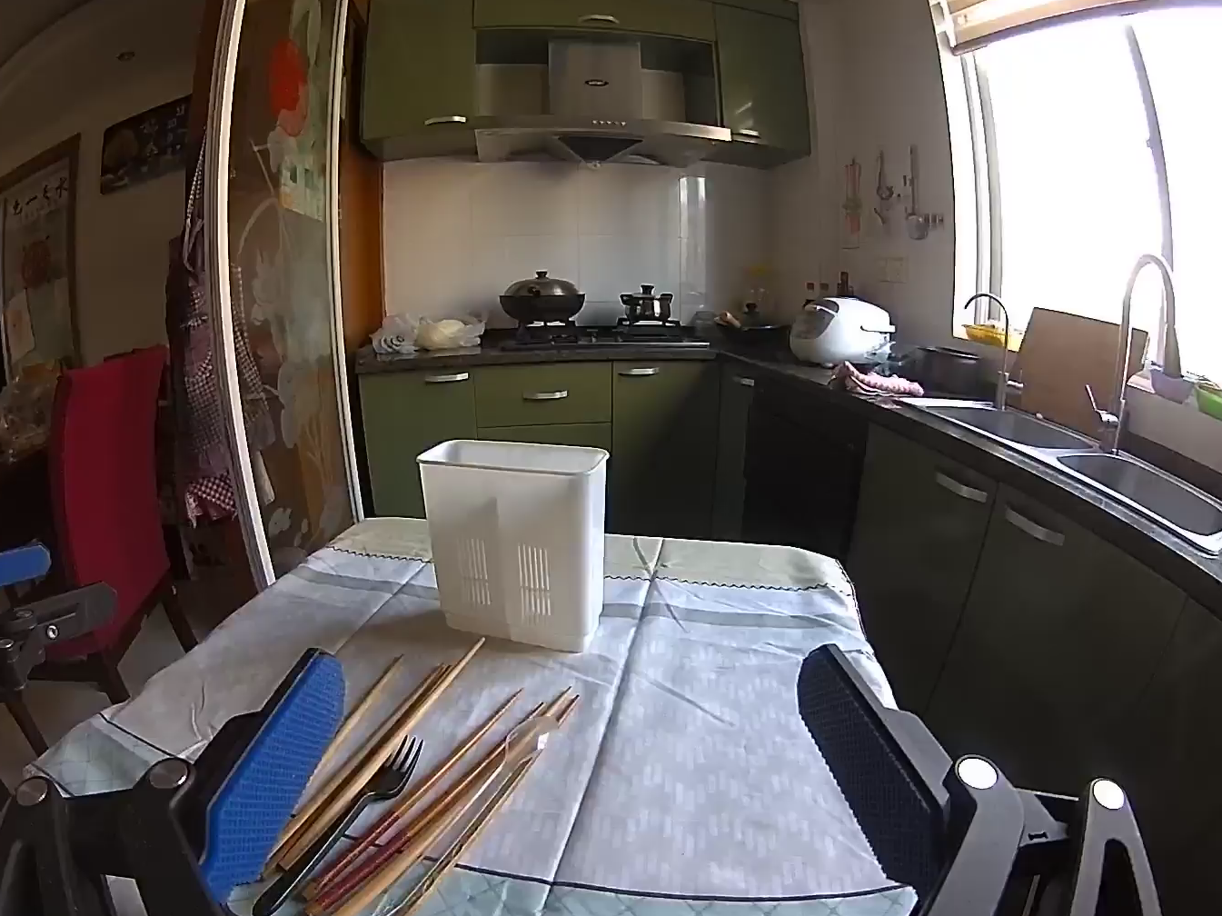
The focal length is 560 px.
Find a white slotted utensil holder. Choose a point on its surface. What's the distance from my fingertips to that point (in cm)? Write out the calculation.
Where the fingertips would meet: at (568, 657), depth ≈ 12.9 cm
White slotted utensil holder: at (520, 549), depth ≈ 42.8 cm
Ahead = object depth − fingertip depth = 42.8 − 12.9 = 29.9 cm
Right of the fingertips ≈ -3.5 cm
Down from the fingertips ≈ -0.1 cm
Straight-line distance = √(ahead² + right² + down²) = √(29.9² + (-3.5)² + (-0.1)²) = 30.1 cm
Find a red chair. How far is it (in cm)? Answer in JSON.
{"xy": [106, 503], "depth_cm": 87.6}
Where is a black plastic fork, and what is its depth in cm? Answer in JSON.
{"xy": [389, 781], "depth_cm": 31.6}
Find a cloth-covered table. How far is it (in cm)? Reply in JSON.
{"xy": [715, 721], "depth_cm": 36.7}
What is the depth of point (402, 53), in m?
1.506
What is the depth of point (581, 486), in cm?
39.4
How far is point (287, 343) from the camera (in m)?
1.244
